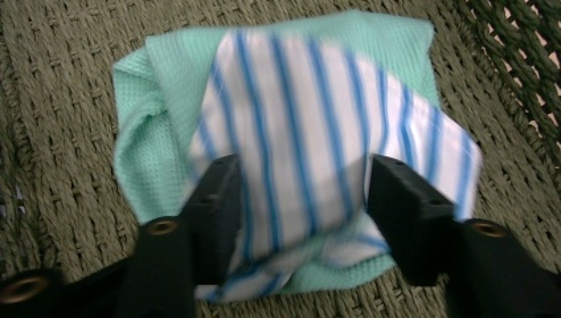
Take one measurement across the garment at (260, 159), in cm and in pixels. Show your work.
Physical size: about 15.5 cm
Endpoints: (117, 176), (467, 136)
Size in pixels = sqrt((467 - 117)^2 + (176 - 136)^2) = 352 px
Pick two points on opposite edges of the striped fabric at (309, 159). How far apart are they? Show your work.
Physical size: about 11.9 cm
Endpoints: (191, 168), (477, 147)
Size in pixels = sqrt((477 - 191)^2 + (168 - 147)^2) = 287 px
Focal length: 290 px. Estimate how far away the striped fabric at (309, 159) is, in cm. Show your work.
Depth = focal length * physical size / size in pixels = 290 * 11.9 / 287 = 12.0 cm
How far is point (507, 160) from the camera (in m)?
0.153
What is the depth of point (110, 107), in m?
0.154
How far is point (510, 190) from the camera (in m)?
0.150
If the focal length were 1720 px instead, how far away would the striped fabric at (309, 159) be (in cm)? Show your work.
Depth = focal length * physical size / size in pixels = 1720 * 11.9 / 287 = 71.3 cm
